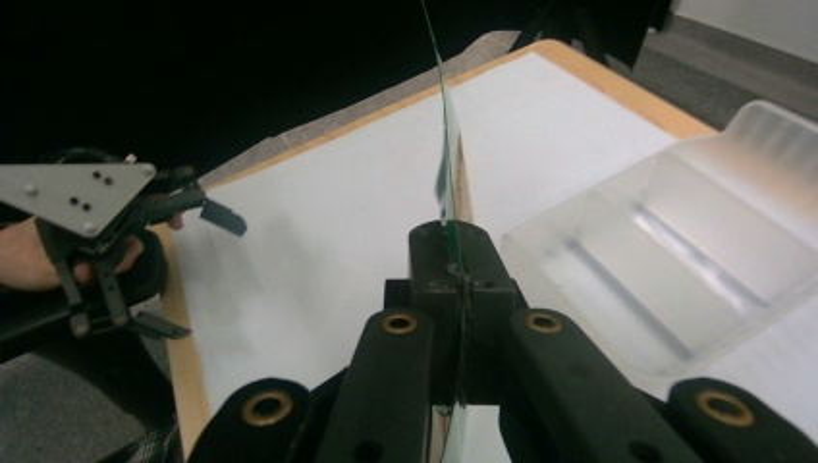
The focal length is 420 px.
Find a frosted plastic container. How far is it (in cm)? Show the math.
Pixel: (672, 255)
Opposite edges: (645, 163), (738, 341)
Apparent size = √((738 - 645)² + (341 - 163)²) = 201 px
Physical size ≈ 15.0 cm
Depth = focal length · physical size / apparent size = 420 · 15.0 / 201 = 31.3 cm
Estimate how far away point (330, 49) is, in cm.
118.5
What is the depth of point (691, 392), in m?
0.058
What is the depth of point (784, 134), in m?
0.308
